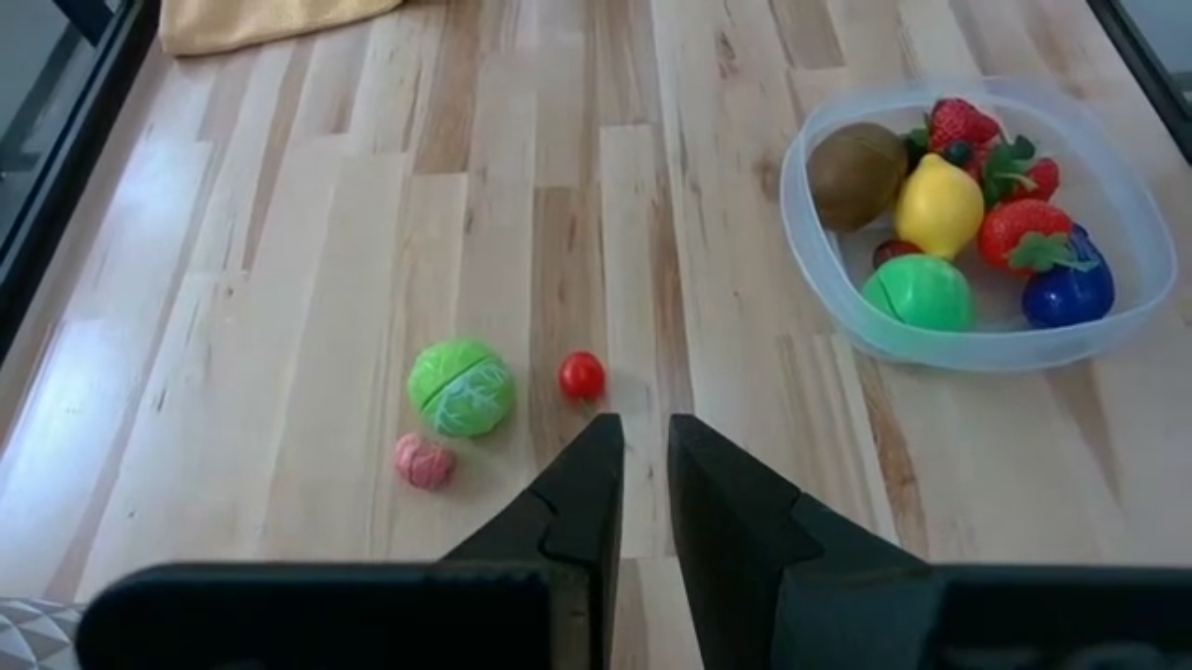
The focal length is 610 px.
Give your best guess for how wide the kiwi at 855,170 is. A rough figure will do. approx. 2 inches
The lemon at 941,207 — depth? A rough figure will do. approx. 12 inches
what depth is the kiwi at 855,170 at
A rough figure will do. approx. 12 inches
